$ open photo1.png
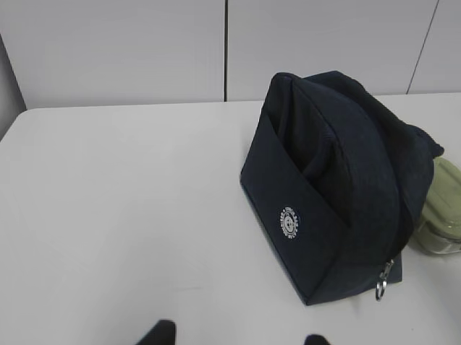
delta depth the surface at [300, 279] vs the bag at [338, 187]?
5.9 cm

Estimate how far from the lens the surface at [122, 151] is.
58.1 cm

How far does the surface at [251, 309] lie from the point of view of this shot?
39.0 cm

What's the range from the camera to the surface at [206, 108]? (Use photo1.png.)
68.7 cm

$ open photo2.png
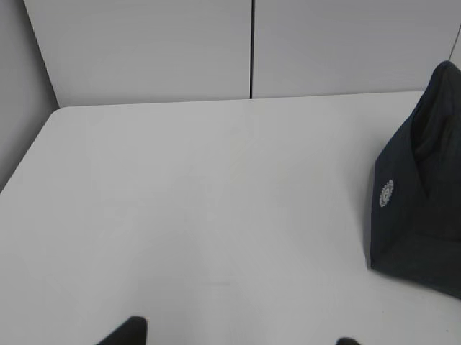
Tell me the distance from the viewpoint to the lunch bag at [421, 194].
31.0 cm

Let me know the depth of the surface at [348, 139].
53.2 cm

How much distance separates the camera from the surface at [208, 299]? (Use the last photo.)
35.0 cm

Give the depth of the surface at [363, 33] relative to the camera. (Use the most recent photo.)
59.9 cm

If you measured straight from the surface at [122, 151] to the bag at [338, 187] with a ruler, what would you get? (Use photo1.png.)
37.4 cm

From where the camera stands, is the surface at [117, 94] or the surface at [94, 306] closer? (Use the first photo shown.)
the surface at [94, 306]

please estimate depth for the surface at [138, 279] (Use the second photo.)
36.8 cm

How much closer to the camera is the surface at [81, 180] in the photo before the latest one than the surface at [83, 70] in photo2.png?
8.9 cm

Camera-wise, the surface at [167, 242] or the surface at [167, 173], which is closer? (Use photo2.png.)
the surface at [167, 242]

